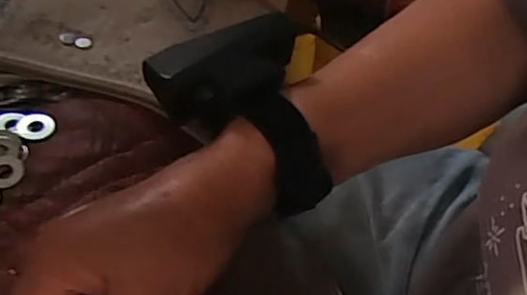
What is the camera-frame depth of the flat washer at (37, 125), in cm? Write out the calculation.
Edge pixels: (14, 127), (56, 127)
Actual size across the line of sight ≈ 2.7 cm
Size in pixels = 56 - 14 = 42 px
Focal length ≈ 590 px
Depth = focal length × actual size / size in pixels = 590 × 2.7 / 42 = 37.9 cm
